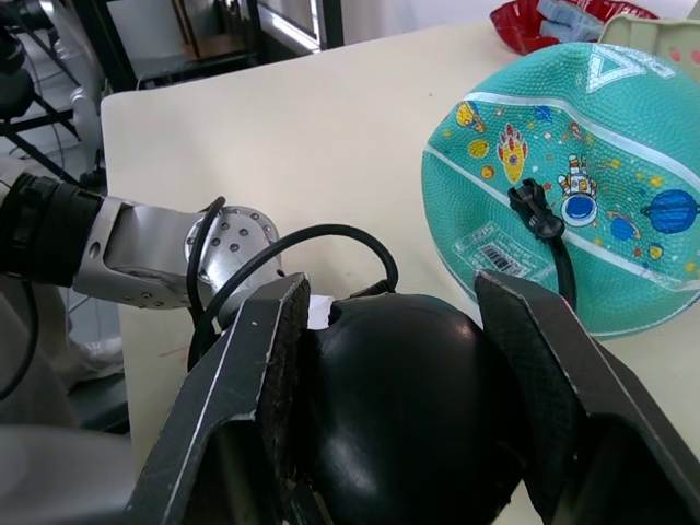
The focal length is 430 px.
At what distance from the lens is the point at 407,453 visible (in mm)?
64

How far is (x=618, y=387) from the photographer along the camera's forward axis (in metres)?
0.059

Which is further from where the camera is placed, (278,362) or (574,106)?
(574,106)

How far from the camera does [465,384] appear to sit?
7.1 centimetres

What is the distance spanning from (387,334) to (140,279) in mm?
214

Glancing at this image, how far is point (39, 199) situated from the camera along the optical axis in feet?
0.748

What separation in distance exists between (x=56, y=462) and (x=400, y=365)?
15.63 inches

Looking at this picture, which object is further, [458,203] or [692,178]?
[458,203]

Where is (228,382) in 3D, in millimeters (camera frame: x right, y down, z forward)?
(-18, 18, 62)

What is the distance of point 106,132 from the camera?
552 millimetres

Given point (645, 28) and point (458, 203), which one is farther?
point (645, 28)

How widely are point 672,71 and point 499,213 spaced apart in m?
0.104

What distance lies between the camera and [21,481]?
1.040 feet

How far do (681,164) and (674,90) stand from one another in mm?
36

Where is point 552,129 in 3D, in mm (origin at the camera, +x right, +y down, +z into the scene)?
(116, -75, 245)

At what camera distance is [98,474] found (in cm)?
36.0

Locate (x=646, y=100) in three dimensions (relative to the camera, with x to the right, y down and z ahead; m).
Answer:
(0.140, -0.075, 0.199)

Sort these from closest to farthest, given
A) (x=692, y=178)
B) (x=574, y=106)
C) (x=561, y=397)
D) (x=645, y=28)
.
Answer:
1. (x=561, y=397)
2. (x=692, y=178)
3. (x=574, y=106)
4. (x=645, y=28)

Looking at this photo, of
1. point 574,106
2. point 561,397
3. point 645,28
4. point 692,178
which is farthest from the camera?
point 645,28

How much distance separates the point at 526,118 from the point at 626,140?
5.9 centimetres

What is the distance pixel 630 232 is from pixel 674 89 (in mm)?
68

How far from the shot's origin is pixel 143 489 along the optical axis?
0.171 feet

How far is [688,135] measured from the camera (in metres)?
0.190
